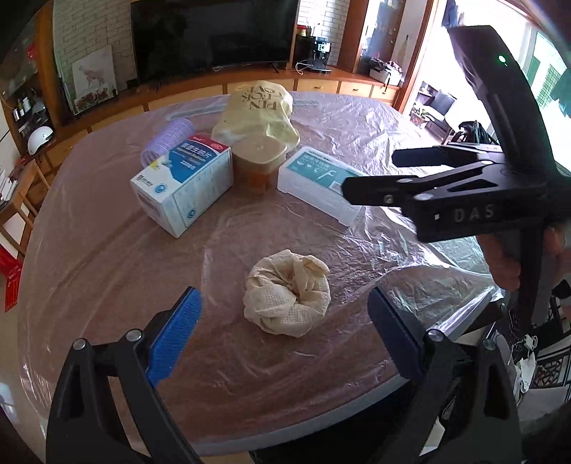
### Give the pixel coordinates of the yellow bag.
(x=257, y=110)

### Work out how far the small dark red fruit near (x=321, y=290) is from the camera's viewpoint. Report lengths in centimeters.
I can't see the small dark red fruit here.

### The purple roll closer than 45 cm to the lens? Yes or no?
yes

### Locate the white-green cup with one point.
I can't tell, because I don't see any white-green cup.

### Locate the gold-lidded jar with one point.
(x=258, y=157)

